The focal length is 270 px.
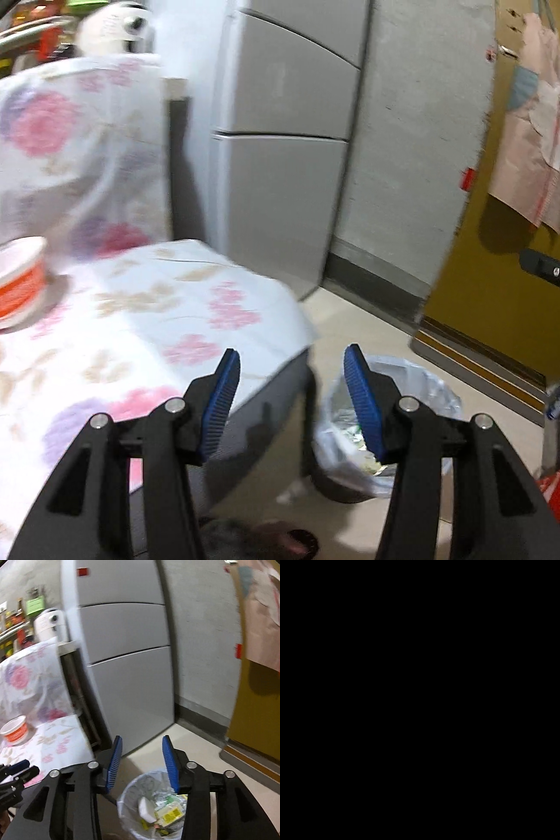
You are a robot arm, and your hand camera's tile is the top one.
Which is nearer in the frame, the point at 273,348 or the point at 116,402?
the point at 116,402

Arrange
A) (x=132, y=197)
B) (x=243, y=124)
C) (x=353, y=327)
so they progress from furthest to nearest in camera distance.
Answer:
(x=353, y=327), (x=243, y=124), (x=132, y=197)

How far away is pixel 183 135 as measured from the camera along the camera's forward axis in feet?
1.719

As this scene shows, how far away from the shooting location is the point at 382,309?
103.5 cm

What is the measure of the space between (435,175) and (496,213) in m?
0.243

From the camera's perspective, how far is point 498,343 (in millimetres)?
702

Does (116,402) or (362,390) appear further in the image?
(116,402)

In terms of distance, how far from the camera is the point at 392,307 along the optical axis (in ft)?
3.315

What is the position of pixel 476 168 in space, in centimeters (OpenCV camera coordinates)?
(60.8, -36.2, 60.6)

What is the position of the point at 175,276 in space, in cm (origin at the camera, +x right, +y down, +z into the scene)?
(-12.7, -0.5, 30.3)

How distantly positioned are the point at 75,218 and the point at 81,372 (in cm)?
26.2

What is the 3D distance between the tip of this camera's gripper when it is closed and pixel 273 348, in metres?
0.090

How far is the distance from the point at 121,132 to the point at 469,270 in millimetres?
960

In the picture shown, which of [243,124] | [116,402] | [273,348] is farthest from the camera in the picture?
[243,124]

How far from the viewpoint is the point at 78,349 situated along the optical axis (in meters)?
0.197

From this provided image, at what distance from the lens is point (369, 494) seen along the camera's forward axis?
0.283m

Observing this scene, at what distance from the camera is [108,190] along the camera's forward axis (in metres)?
0.335

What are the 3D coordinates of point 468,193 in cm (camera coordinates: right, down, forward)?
(59.9, -28.5, 65.9)

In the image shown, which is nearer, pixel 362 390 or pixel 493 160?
pixel 362 390

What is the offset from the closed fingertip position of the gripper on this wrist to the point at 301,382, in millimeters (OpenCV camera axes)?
(12, 46, 83)

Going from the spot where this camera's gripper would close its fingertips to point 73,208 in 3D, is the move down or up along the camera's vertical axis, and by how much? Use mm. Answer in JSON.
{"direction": "up", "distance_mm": 152}

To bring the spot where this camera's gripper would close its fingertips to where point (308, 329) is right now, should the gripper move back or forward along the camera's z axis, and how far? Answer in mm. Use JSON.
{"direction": "forward", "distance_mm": 130}

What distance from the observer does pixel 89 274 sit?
0.310 m

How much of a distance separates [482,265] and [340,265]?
1.907ft

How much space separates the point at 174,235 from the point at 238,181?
276 millimetres

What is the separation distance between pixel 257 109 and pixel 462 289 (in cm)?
80.9

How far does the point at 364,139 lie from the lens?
81.5 centimetres
